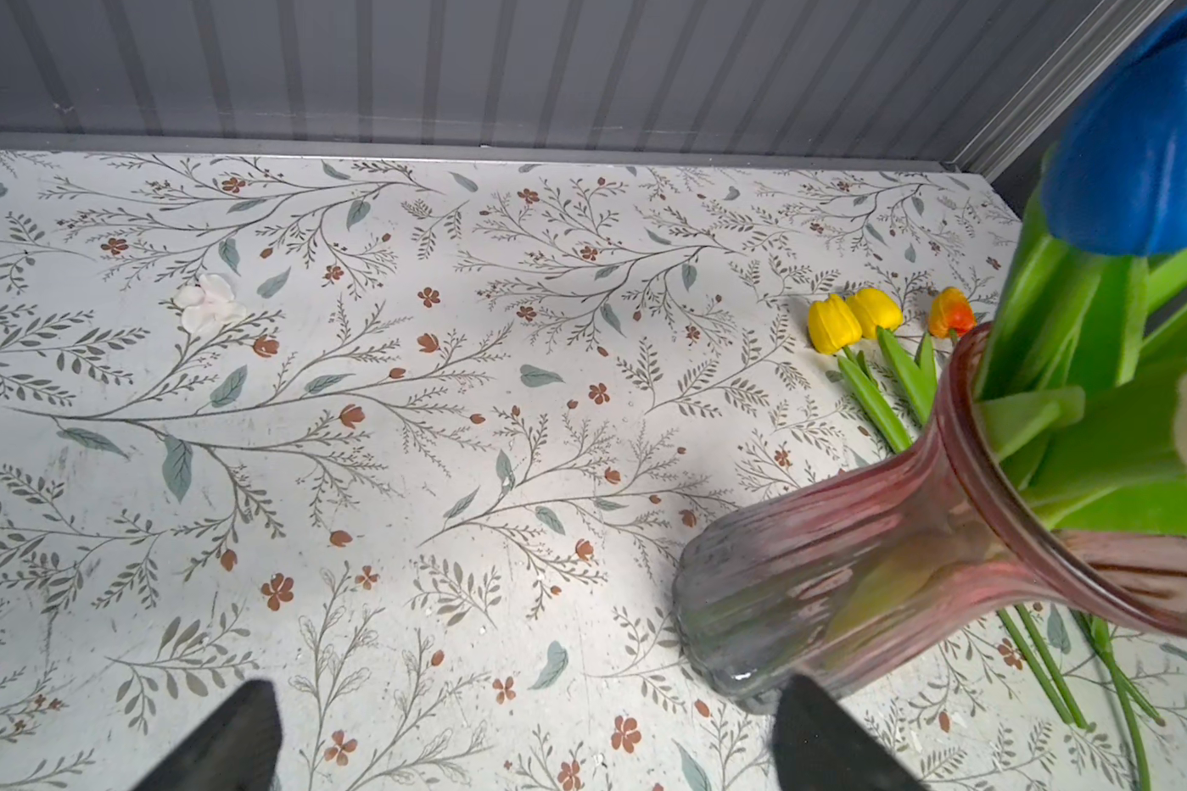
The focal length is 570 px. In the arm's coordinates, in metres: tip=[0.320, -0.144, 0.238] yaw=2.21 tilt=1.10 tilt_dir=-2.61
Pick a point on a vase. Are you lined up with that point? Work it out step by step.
Vase: pixel (838, 576)
Going straight down, the gripper lands at: (429, 780)
Gap right in the image ~ 0.151 m
Gap up in the image ~ 0.060 m
Image right, in the arm's axes = (cos(yaw), sin(yaw)) = (cos(2.21), sin(2.21)) = (-0.597, 0.803)
Image up, in the arm's axes = (-sin(yaw), cos(yaw)) = (-0.803, -0.597)
Move = gap right * image right + gap up * image up = 0.151 * (-0.597, 0.803) + 0.060 * (-0.803, -0.597) = (-0.138, 0.085) m
Target = tip + move = (0.320, -0.144) + (-0.138, 0.085) = (0.182, -0.059) m
Distance to move = sqrt((-0.138)**2 + 0.085**2) = 0.162 m
Lined up (within 0.02 m)? 0.162 >= 0.02, so no
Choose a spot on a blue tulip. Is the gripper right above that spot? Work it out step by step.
Blue tulip: pixel (1172, 142)
Going straight down, the gripper lands at: (429, 780)
Gap right in the image ~ 0.113 m
Gap up in the image ~ 0.084 m
Image right, in the arm's axes = (cos(yaw), sin(yaw)) = (cos(2.21), sin(2.21)) = (-0.597, 0.803)
Image up, in the arm's axes = (-sin(yaw), cos(yaw)) = (-0.803, -0.597)
Move = gap right * image right + gap up * image up = 0.113 * (-0.597, 0.803) + 0.084 * (-0.803, -0.597) = (-0.135, 0.041) m
Target = tip + move = (0.320, -0.144) + (-0.135, 0.041) = (0.185, -0.103) m
Distance to move = sqrt((-0.135)**2 + 0.041**2) = 0.141 m
Lined up (within 0.02 m)? 0.141 >= 0.02, so no
